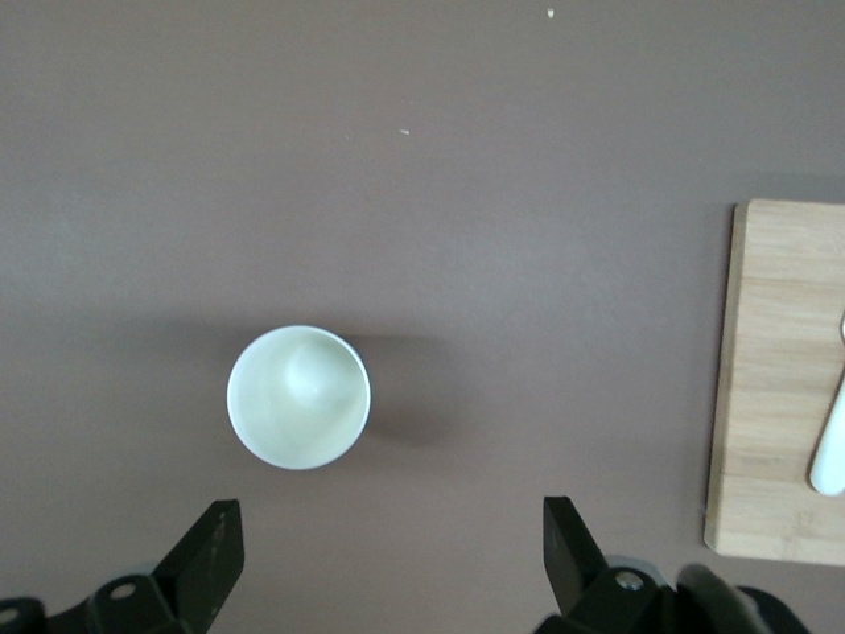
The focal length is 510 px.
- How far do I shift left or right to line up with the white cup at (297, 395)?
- 2.9 inches to the left
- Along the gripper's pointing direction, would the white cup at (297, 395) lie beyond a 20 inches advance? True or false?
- false
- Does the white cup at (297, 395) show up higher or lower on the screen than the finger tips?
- higher
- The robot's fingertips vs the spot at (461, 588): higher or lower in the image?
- higher
